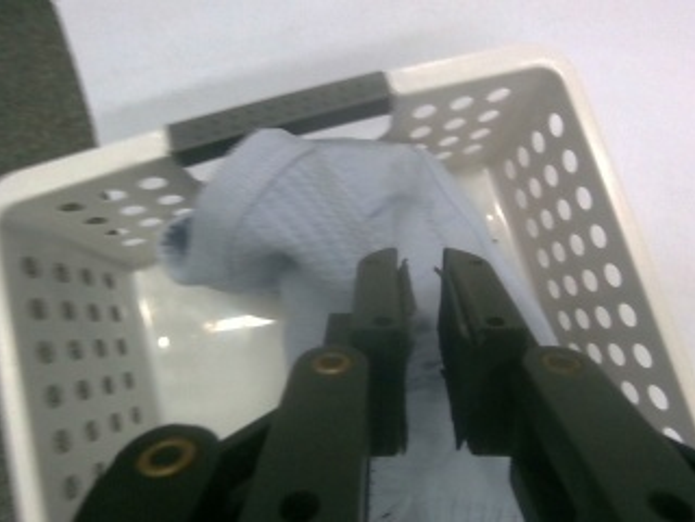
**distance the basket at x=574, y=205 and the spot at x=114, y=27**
24.7 centimeters

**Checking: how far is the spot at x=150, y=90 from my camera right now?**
25.1 centimeters

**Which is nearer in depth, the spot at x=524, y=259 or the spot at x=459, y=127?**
the spot at x=459, y=127

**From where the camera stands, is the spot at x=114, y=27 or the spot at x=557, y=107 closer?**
the spot at x=557, y=107

